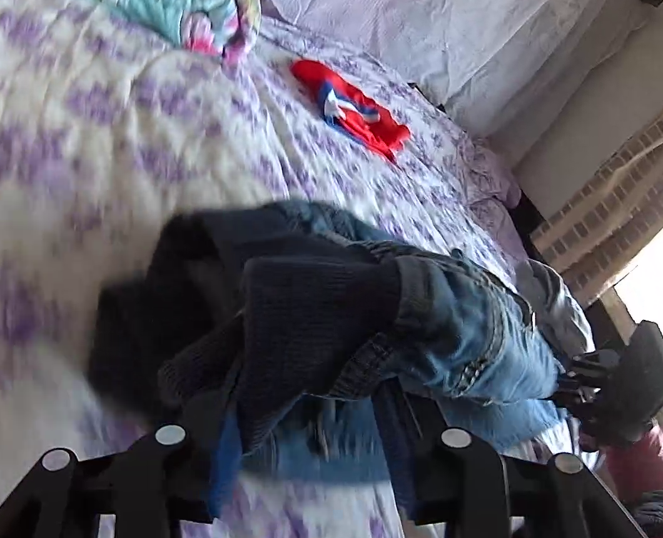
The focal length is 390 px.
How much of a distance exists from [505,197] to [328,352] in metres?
1.175

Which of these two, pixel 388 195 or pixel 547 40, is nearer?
pixel 388 195

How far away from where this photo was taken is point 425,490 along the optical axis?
6.6 centimetres

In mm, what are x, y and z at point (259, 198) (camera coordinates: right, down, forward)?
(-53, -52, 278)

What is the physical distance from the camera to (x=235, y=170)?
27.8cm

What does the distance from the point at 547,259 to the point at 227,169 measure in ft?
3.445

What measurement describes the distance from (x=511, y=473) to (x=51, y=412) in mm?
133

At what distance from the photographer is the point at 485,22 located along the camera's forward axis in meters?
0.805

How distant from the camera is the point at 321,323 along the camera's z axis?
103mm

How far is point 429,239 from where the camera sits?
0.566 meters

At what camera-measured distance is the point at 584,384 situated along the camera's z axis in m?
0.327

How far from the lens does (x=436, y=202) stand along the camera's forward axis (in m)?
0.782

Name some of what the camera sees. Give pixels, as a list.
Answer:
- jeans (470, 335)

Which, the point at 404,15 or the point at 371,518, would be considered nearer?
the point at 371,518

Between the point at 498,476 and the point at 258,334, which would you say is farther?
the point at 258,334

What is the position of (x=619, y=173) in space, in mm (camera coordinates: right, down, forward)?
(837, -275, 864)

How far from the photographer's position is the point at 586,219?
0.947 metres

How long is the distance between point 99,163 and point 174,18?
0.924ft
